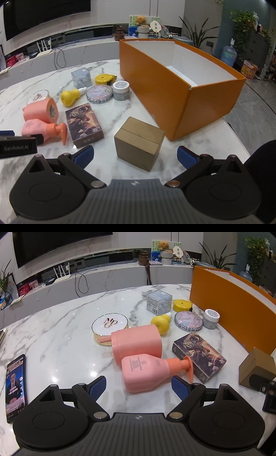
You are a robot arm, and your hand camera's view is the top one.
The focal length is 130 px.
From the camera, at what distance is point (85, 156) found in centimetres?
11.0

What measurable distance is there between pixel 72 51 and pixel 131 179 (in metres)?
1.428

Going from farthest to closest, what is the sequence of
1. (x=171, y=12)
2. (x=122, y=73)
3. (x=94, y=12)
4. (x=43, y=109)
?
1. (x=171, y=12)
2. (x=94, y=12)
3. (x=122, y=73)
4. (x=43, y=109)

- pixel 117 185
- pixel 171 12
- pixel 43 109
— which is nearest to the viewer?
pixel 117 185

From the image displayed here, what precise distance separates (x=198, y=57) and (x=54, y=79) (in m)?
0.508

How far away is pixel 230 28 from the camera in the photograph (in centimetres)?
140.4

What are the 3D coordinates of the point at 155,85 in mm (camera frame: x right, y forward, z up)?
(34, 224, 56)

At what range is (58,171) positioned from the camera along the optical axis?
8.1 centimetres

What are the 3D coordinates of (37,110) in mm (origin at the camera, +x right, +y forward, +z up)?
(-202, 209, 12)

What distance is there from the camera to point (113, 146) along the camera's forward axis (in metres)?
0.222

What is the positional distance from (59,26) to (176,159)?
177.1cm

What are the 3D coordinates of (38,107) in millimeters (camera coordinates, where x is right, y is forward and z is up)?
(-202, 211, 19)

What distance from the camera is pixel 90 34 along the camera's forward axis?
1.298 m

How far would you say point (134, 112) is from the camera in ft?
0.942

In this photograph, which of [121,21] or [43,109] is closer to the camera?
[43,109]

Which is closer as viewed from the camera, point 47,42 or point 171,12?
point 47,42

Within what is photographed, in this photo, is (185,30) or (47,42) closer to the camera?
(47,42)

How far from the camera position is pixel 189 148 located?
0.725 feet

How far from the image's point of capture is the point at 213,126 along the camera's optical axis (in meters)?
0.261

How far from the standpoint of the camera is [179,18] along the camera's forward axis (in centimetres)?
131.3

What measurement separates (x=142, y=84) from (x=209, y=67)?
0.693 ft

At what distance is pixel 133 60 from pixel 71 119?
0.188 meters

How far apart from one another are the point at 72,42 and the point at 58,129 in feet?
5.185
